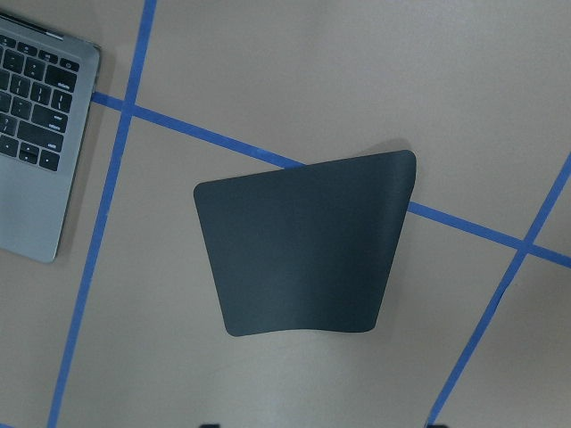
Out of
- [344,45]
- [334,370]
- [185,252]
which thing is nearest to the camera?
[344,45]

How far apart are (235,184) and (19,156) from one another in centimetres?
20.2

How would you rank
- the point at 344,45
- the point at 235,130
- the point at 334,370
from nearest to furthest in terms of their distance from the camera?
the point at 344,45, the point at 235,130, the point at 334,370

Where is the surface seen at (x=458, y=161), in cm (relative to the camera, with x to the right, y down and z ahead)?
(15.7, -4.6, 37.4)

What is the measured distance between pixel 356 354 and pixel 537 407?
0.206 metres

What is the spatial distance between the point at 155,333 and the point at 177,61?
0.274m

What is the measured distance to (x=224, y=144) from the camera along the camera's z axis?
37.8cm

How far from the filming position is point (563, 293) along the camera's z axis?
15.89 inches

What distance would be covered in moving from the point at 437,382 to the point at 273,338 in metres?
0.181

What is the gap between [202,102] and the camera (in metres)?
0.369

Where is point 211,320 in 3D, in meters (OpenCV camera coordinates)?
(-0.077, 0.112, 0.427)

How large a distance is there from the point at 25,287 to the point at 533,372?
53.8 cm

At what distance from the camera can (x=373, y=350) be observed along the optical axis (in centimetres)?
42.9

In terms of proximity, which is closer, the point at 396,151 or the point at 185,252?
the point at 396,151

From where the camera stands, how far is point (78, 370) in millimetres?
451

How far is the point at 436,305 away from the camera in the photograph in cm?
41.2

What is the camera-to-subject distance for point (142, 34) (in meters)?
0.356

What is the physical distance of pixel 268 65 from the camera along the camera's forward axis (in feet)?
1.176

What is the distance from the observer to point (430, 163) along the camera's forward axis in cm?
37.5

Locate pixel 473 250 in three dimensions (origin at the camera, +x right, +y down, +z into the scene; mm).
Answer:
(180, 36, 396)

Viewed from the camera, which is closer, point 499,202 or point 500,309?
point 499,202

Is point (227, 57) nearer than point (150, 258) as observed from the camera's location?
Yes

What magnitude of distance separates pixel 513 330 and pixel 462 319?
0.176 ft
